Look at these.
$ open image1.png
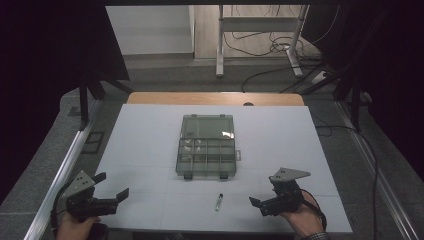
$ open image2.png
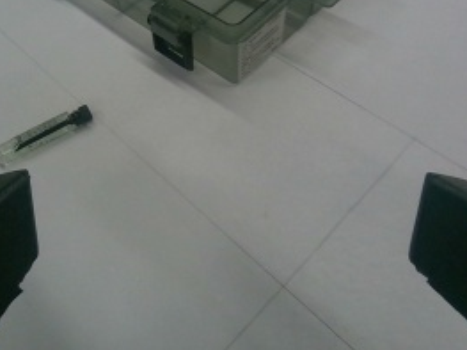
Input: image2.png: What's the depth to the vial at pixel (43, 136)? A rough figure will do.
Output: 19 cm.
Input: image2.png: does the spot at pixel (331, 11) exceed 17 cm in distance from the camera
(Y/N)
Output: Y.
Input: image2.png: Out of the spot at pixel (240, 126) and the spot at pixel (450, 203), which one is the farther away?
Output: The spot at pixel (240, 126).
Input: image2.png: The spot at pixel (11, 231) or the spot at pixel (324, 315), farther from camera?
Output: The spot at pixel (324, 315).
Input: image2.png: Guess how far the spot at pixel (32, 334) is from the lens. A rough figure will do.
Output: 15 cm.
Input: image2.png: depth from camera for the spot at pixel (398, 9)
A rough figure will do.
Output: 23 cm.
